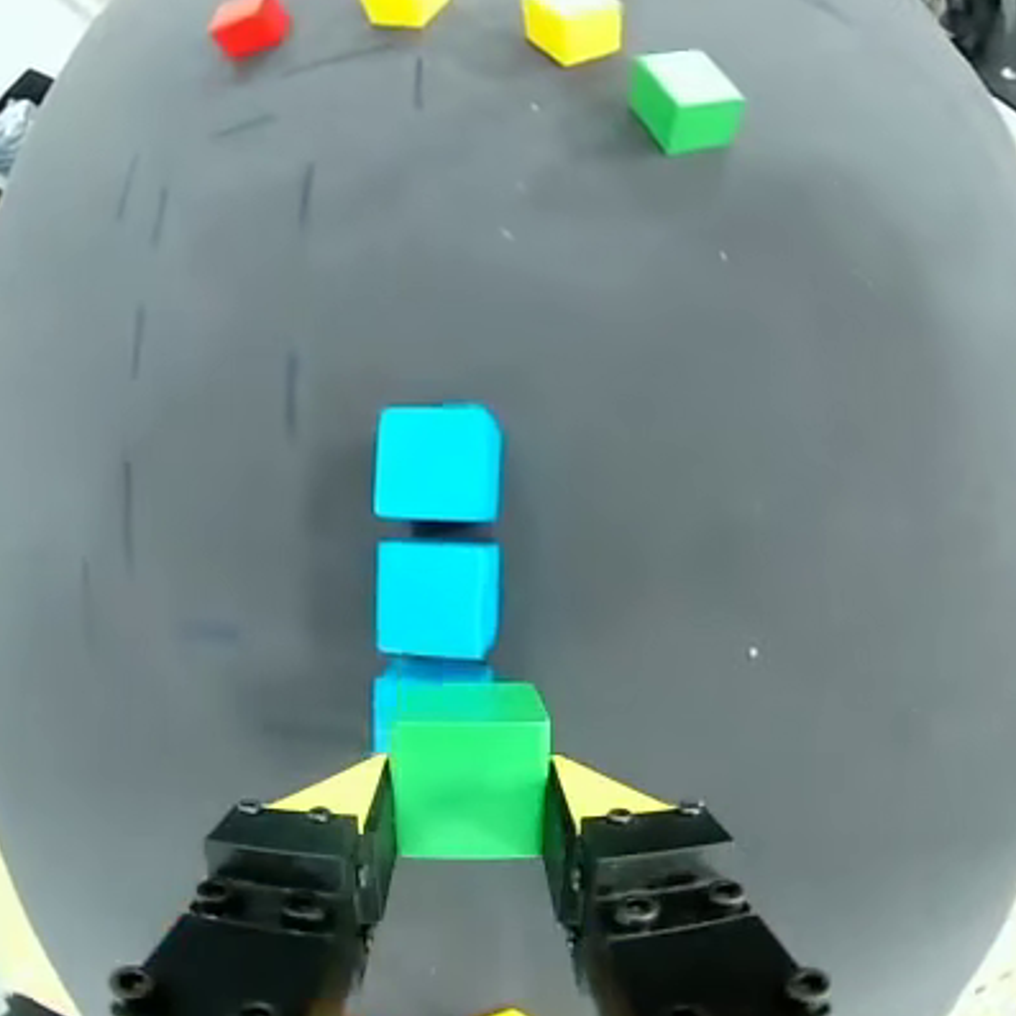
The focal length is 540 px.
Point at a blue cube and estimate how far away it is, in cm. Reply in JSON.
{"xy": [433, 451], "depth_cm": 14.1}
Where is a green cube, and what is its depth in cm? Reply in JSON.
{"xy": [469, 740], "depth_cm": 9.6}
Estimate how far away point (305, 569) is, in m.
0.181
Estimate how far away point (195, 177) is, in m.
0.184
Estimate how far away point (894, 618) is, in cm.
14.5
